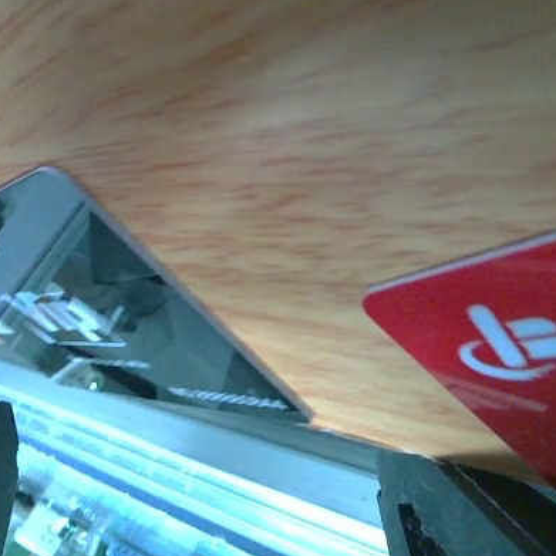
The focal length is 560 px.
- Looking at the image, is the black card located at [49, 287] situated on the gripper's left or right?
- Left.
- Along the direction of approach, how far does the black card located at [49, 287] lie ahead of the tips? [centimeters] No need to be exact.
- About 1 centimeter.
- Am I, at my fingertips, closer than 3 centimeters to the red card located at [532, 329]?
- Nope.
